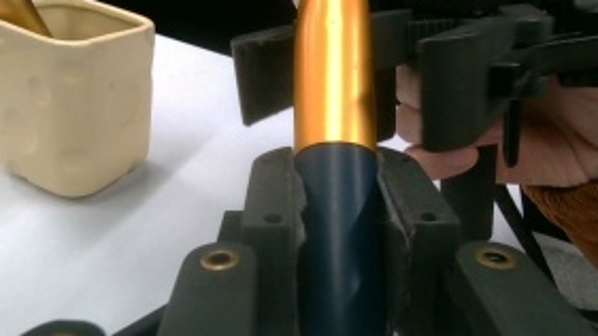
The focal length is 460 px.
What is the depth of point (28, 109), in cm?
26.6
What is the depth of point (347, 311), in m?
0.07
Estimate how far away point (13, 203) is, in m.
0.29
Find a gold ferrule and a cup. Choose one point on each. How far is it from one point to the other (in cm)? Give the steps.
Gold ferrule: at (333, 52), depth ≈ 9.2 cm
Cup: at (67, 81), depth ≈ 25.4 cm
Difference in the image plane ≈ 13.3 cm
Depth difference = 25.4 - 9.2 = 16.2 cm
Distance = sqrt(difference in the image plane^2 + depth difference^2) = sqrt(13.3^2 + 16.2^2) = 21.0 cm
